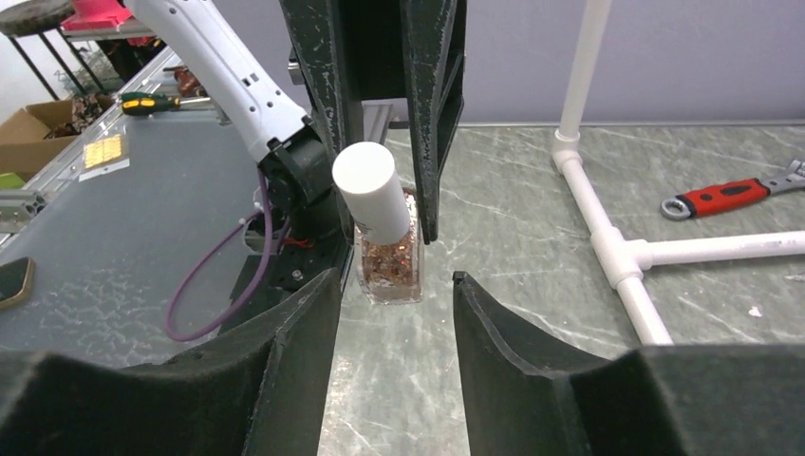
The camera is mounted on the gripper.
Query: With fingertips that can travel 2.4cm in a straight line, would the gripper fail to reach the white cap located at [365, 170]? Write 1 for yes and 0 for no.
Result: 1
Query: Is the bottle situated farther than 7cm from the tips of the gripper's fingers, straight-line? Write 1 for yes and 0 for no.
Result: 0
